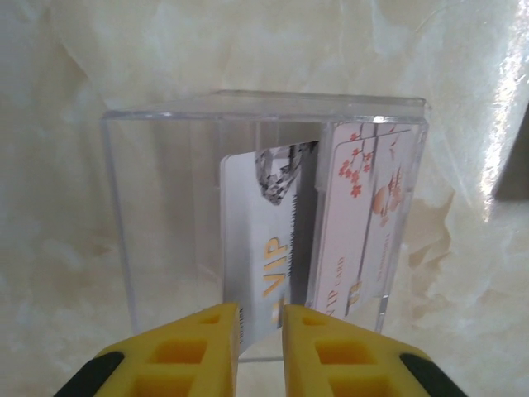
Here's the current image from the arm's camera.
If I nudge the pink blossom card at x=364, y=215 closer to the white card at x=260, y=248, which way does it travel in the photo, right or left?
left
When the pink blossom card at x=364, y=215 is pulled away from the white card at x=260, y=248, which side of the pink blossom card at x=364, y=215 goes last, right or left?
left
